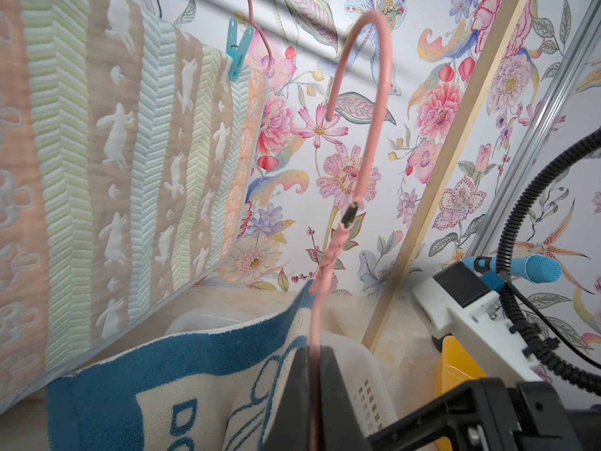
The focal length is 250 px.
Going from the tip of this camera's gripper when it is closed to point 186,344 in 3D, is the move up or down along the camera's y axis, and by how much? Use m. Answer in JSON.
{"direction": "down", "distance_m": 0.053}

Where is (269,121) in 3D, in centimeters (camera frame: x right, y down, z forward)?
(-5.4, -17.9, 46.6)

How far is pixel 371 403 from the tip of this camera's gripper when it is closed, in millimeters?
236

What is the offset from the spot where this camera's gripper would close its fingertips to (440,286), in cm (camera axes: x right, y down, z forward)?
(9.2, -0.9, 7.6)

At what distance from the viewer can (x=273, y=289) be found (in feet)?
1.98

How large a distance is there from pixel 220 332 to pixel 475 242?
2.600 feet

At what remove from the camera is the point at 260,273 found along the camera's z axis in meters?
0.58

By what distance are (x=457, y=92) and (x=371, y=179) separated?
0.27 metres

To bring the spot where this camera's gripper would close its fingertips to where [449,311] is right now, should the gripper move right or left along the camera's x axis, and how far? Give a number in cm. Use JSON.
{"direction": "right", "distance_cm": 9.3}

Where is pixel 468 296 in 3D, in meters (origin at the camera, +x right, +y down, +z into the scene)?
(0.113, 0.044, 0.163)

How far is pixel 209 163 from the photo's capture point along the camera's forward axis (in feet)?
0.99

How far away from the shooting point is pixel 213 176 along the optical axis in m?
0.32

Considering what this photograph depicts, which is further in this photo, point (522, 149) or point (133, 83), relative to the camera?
point (522, 149)

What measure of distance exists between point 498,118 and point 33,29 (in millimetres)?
810

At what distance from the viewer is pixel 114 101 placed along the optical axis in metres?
0.18

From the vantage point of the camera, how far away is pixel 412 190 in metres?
0.61

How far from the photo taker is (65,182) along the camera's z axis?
17.1 cm

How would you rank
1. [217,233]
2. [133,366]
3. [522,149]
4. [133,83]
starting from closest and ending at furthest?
1. [133,83]
2. [133,366]
3. [217,233]
4. [522,149]

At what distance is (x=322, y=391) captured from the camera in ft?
0.24

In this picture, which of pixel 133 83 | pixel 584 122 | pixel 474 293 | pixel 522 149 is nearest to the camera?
pixel 474 293

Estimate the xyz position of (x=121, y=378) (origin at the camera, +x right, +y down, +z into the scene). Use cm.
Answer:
(-14.1, 11.4, 21.3)

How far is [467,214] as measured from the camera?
0.69 meters

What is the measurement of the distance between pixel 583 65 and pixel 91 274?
3.344 feet

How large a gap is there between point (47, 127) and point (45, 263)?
0.08m

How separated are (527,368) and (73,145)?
30.7 cm

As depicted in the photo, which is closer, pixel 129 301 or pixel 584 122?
pixel 129 301

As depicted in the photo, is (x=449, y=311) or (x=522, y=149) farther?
(x=522, y=149)
